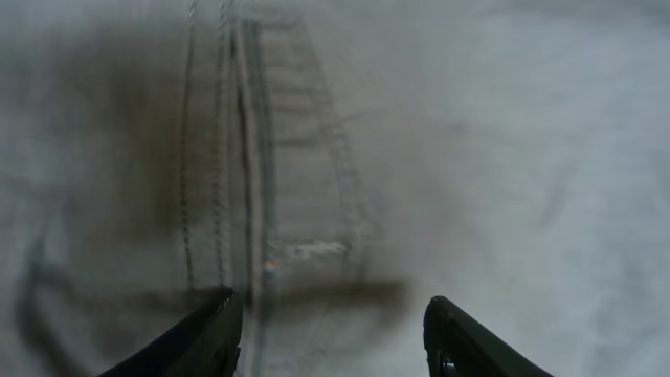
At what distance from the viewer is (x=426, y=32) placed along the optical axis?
14.1 centimetres

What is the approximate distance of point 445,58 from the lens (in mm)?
144

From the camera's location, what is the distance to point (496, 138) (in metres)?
0.152

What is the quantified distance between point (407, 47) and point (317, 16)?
0.127 ft

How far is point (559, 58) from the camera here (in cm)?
16.0

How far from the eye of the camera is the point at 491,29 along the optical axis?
0.491 ft

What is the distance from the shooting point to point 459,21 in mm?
145

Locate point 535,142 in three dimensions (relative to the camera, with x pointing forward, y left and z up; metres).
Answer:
(0.159, -0.094, 0.022)

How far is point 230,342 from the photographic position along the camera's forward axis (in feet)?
0.288

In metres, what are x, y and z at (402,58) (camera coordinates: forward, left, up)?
(0.138, -0.027, 0.053)

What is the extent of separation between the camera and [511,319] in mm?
161

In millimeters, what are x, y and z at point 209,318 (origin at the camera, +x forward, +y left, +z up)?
(74, 28, -28)

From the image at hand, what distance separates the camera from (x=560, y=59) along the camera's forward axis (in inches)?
6.30
